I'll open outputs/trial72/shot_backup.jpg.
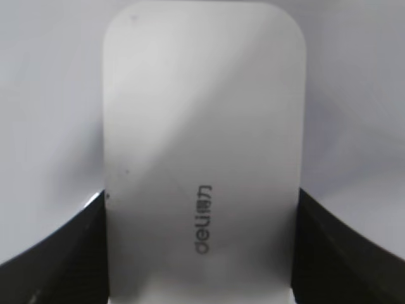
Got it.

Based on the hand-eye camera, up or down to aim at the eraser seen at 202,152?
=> up
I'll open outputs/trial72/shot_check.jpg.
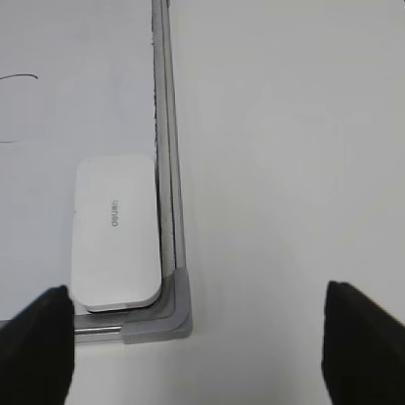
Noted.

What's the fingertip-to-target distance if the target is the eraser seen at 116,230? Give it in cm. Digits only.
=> 22.6
